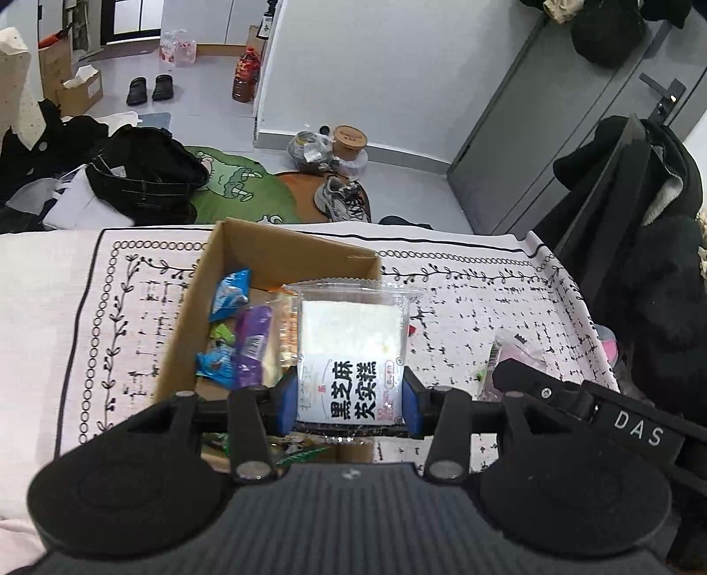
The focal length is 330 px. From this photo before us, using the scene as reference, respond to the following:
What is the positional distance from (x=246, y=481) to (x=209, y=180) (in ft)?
3.83

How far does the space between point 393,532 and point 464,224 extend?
1431 millimetres

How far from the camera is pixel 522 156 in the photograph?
1.05 metres

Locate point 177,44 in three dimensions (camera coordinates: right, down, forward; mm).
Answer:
(-1073, -1558, 1380)

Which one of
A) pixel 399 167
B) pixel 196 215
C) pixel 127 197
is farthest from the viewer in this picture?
pixel 399 167

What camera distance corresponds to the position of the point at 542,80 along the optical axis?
0.88 meters

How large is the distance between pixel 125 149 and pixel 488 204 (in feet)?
4.37

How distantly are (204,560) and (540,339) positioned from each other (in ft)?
1.63

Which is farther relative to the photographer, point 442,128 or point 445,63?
point 442,128

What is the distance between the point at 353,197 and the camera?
1.01 m

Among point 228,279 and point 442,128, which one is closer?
point 228,279

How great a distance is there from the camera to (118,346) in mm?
269

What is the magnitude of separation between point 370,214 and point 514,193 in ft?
1.88

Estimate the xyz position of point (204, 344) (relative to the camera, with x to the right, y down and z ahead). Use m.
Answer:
(-0.137, 0.047, 0.287)

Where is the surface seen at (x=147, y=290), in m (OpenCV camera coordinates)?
(-0.221, -0.005, 0.310)

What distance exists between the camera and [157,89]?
3.906ft

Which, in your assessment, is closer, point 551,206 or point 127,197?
point 127,197

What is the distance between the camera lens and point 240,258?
1.027 feet

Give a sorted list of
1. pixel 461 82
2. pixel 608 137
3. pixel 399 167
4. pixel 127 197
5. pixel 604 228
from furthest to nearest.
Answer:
pixel 399 167
pixel 461 82
pixel 127 197
pixel 608 137
pixel 604 228

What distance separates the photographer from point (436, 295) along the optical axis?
16.43 inches

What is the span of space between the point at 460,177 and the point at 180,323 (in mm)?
1480

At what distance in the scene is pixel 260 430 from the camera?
75 millimetres

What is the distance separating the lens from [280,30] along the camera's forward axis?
0.84 meters
